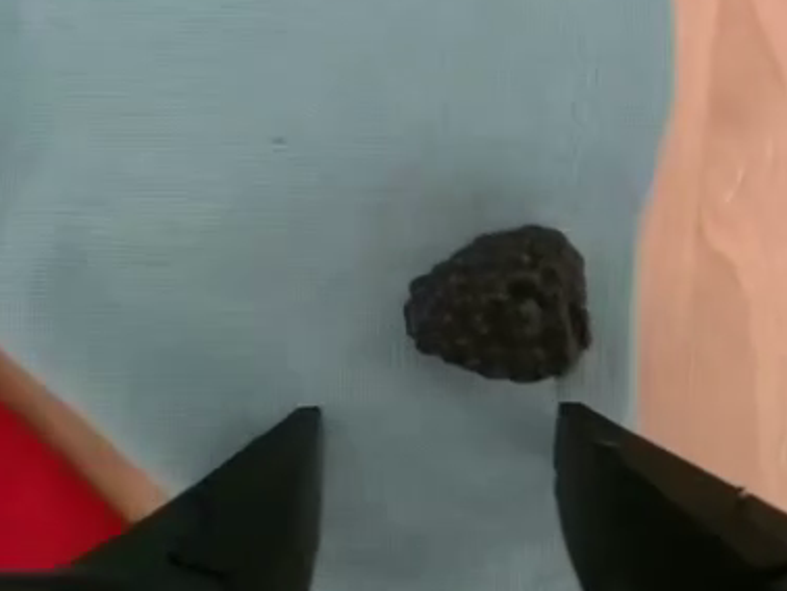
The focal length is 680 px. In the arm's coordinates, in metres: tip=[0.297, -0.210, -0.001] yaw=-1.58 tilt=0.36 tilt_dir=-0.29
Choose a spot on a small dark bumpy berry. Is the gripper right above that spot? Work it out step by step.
Small dark bumpy berry: at (506, 304)
Going straight down, the gripper lands at: (422, 435)
Gap right in the image: about 0.008 m
Gap up in the image: about 0.020 m
Image right, in the arm's axes = (cos(yaw), sin(yaw)) = (cos(-1.58), sin(-1.58)) = (-0.009, -1.000)
Image up, in the arm's axes = (-sin(yaw), cos(yaw)) = (1.000, -0.009)
Move = gap right * image right + gap up * image up = 0.008 * (-0.009, -1.000) + 0.020 * (1.000, -0.009) = (0.020, -0.008) m
Goal = tip + move = (0.297, -0.210) + (0.020, -0.008) = (0.317, -0.218) m
Distance to move = sqrt(0.020^2 + (-0.008)^2) = 0.022 m
Lined up (within 0.02 m)? 0.022 >= 0.02, so no
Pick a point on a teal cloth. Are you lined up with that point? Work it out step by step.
Teal cloth: at (209, 184)
Going straight down, the gripper lands at: (422, 435)
Gap right in the image: about -0.033 m
Gap up in the image: about 0.039 m
Image right, in the arm's axes = (cos(yaw), sin(yaw)) = (cos(-1.58), sin(-1.58)) = (-0.009, -1.000)
Image up, in the arm's axes = (-sin(yaw), cos(yaw)) = (1.000, -0.009)
Move = gap right * image right + gap up * image up = -0.033 * (-0.009, -1.000) + 0.039 * (1.000, -0.009) = (0.039, 0.033) m
Goal = tip + move = (0.297, -0.210) + (0.039, 0.033) = (0.336, -0.177) m
Distance to move = sqrt(0.039^2 + 0.033^2) = 0.051 m
Lined up (within 0.02 m)? 0.051 >= 0.02, so no
